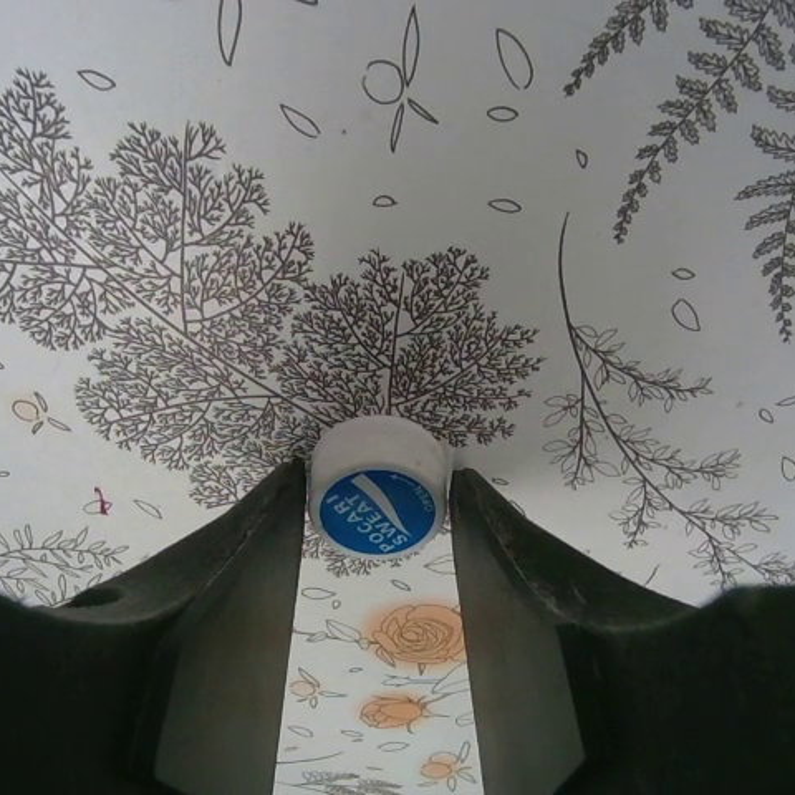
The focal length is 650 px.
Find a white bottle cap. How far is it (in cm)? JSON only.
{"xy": [378, 467], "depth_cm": 13.2}
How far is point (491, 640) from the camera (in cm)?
9.3
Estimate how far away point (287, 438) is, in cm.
14.4
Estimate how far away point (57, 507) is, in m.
0.155
